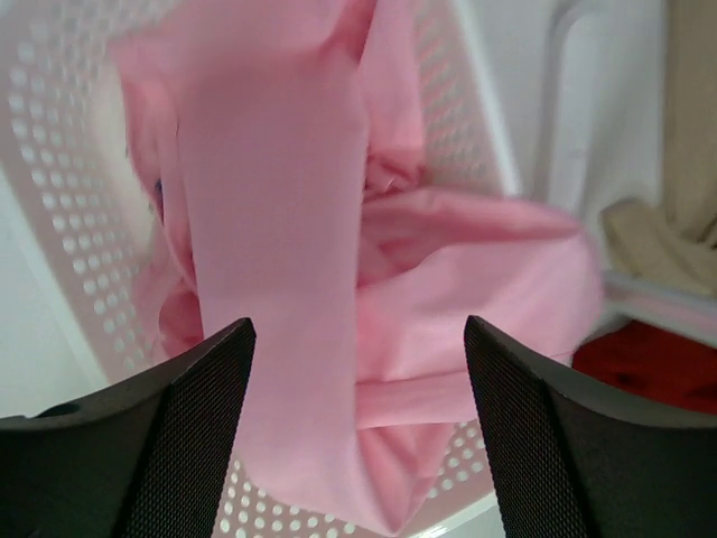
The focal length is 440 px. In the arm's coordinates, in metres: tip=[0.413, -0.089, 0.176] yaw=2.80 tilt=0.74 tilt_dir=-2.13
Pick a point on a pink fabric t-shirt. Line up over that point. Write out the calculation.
Pink fabric t-shirt: at (280, 223)
Spot straight below the gripper: (329, 282)
Gap right in the picture ≈ -0.023 m
Gap up in the picture ≈ 0.030 m
Picture right, in the arm's axes = (cos(yaw), sin(yaw)) = (cos(2.80), sin(2.80)) = (-0.942, 0.335)
Picture up, in the arm's axes = (-sin(yaw), cos(yaw)) = (-0.335, -0.942)
Move = gap right × picture right + gap up × picture up = -0.023 × (-0.942, 0.335) + 0.030 × (-0.335, -0.942) = (0.012, -0.036) m
Goal = tip + move = (0.413, -0.089) + (0.012, -0.036) = (0.425, -0.125) m
Distance to move = √(0.012² + (-0.036)²) = 0.038 m
Lined up before moving (within 0.02 m)? 0.038 ≥ 0.02, so no
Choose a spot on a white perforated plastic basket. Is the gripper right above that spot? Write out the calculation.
White perforated plastic basket: at (68, 145)
Spot straight below the gripper: (329, 282)
Gap right in the picture ≈ -0.136 m
Gap up in the picture ≈ 0.073 m
Picture right, in the arm's axes = (cos(yaw), sin(yaw)) = (cos(2.80), sin(2.80)) = (-0.942, 0.335)
Picture up, in the arm's axes = (-sin(yaw), cos(yaw)) = (-0.335, -0.942)
Move = gap right × picture right + gap up × picture up = -0.136 × (-0.942, 0.335) + 0.073 × (-0.335, -0.942) = (0.104, -0.114) m
Goal = tip + move = (0.413, -0.089) + (0.104, -0.114) = (0.517, -0.203) m
Distance to move = √(0.104² + (-0.114)²) = 0.154 m
Lined up (within 0.02 m)? 0.154 ≥ 0.02, so no
